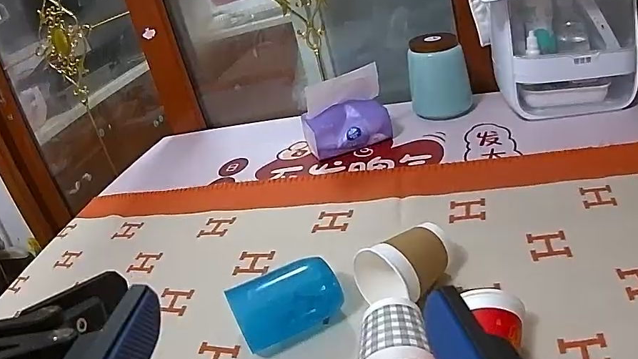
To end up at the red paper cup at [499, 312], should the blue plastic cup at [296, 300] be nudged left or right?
right
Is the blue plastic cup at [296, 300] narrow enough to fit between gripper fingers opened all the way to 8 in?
yes
